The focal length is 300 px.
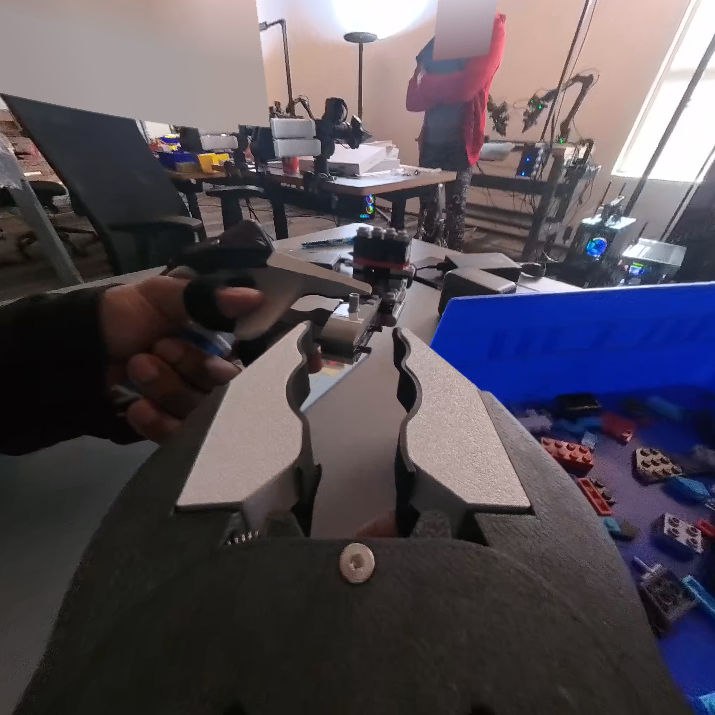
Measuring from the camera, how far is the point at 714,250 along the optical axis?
1469 mm

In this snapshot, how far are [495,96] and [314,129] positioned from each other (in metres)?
3.021

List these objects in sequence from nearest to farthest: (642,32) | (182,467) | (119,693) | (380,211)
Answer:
(119,693) < (182,467) < (642,32) < (380,211)

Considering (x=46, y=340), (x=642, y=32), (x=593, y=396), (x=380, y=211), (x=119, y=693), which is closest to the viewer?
(x=119, y=693)

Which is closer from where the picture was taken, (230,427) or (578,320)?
(230,427)

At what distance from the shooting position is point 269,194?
154.7cm

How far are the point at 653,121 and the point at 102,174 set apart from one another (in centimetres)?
389.7

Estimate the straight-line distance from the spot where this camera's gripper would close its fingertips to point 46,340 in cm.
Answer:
16.7

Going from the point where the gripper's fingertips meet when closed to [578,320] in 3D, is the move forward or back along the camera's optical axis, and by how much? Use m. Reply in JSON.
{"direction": "forward", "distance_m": 0.080}

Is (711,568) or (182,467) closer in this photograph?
(182,467)

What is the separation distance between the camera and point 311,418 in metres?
0.254

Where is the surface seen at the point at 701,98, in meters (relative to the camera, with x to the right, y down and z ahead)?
(2.531, -1.906, 2.208)

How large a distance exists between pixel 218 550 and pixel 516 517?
0.059 meters

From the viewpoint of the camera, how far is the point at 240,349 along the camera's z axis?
0.206 m

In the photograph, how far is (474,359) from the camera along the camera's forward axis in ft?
0.780

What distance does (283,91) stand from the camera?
13.216ft

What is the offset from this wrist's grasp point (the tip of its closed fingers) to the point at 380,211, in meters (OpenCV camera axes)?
(0.321, -1.994, 3.970)

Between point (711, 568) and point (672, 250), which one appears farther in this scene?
point (672, 250)

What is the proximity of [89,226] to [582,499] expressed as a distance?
174.58 inches

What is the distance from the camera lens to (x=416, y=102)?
77.12 inches

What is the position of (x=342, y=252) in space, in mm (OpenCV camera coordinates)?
(-30, -206, 590)

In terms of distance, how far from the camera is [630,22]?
2353 millimetres

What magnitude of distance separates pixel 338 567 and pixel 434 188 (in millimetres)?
1787

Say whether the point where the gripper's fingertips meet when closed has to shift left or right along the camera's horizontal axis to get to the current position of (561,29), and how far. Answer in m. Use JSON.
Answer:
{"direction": "right", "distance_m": 1.752}

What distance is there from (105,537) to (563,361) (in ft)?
0.973

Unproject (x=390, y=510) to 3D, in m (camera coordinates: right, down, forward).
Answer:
(0.022, 0.099, 0.194)

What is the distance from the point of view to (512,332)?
22.9 centimetres
